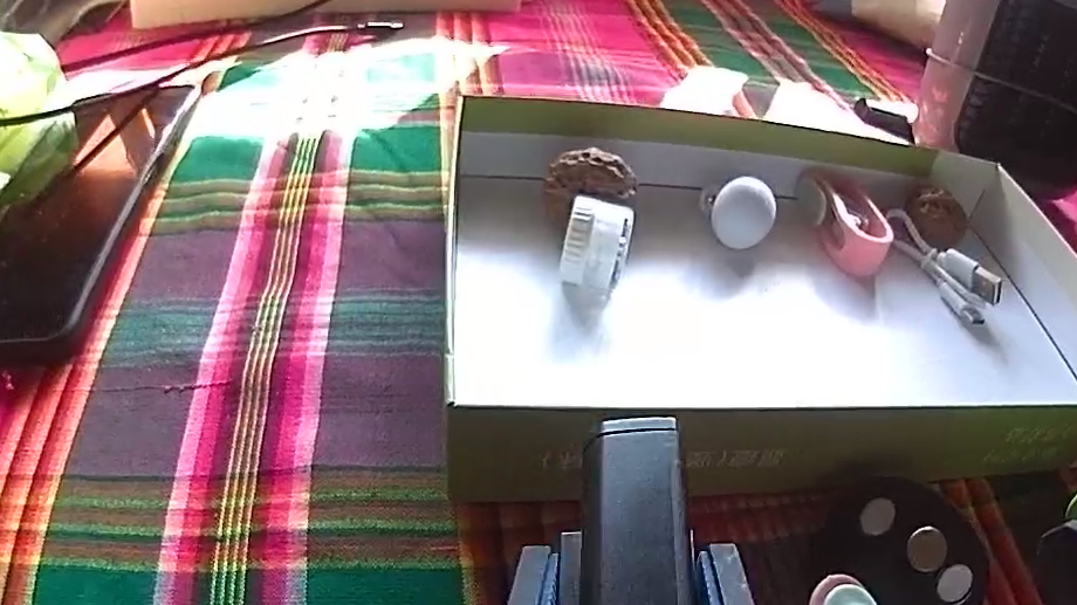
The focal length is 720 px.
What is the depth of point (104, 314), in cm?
18.7
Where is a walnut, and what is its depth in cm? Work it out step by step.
Position in the image: (584, 171)
Opposite edges: (543, 195), (628, 165)
Apparent size = sqrt((628 - 543)**2 + (195 - 165)**2) = 90 px
Actual size ~ 3.0 cm
Depth = focal length * actual size / apparent size = 720 * 3.0 / 90 = 24.0 cm
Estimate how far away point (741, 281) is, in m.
0.247
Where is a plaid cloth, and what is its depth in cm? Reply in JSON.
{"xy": [227, 419], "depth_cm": 17.4}
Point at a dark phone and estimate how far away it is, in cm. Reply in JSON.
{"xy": [19, 298], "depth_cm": 17.8}
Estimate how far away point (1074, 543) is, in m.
0.140
